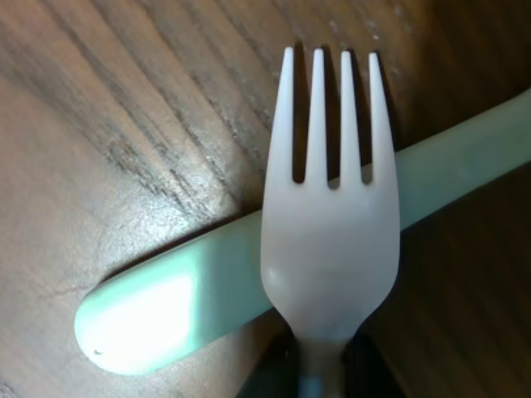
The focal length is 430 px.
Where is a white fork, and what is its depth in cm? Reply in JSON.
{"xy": [329, 227], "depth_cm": 8.0}
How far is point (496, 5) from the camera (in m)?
0.08
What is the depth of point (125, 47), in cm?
8.0
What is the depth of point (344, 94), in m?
0.08
